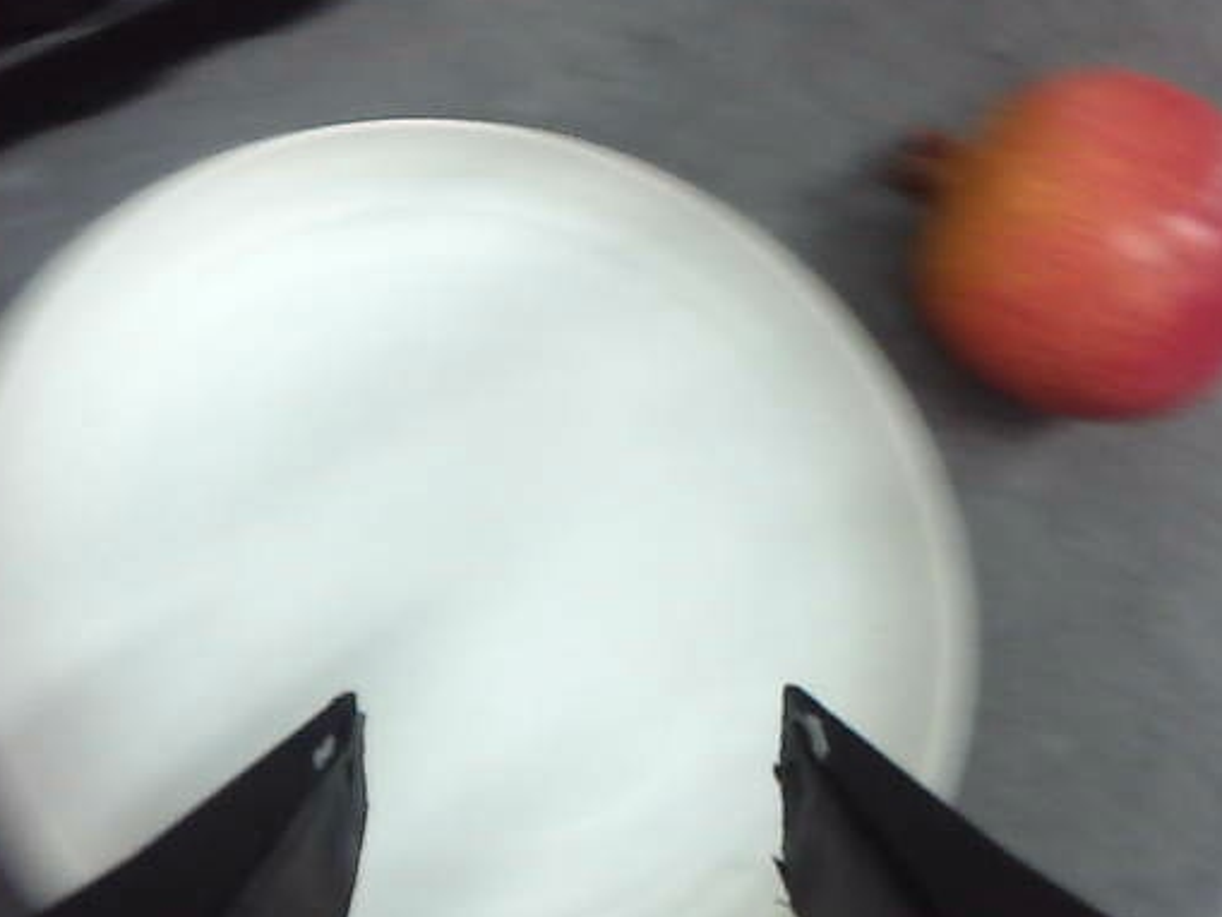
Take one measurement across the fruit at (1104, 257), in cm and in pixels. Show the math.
Actual size ≈ 7.9 cm
Endpoints: (1081, 73), (1125, 416)
Size in the image = √((1125 - 1081)² + (416 - 73)²) = 346 px
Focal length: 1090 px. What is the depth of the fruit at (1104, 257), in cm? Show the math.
Distance from the camera = focal length · actual size / size in the image = 1090 · 7.9 / 346 = 24.9 cm
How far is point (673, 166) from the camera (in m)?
0.299
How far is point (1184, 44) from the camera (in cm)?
35.8
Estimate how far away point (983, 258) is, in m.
0.250
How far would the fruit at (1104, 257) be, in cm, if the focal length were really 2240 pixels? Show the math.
Distance from the camera = focal length · actual size / size in the image = 2240 · 7.9 / 346 = 51.1 cm
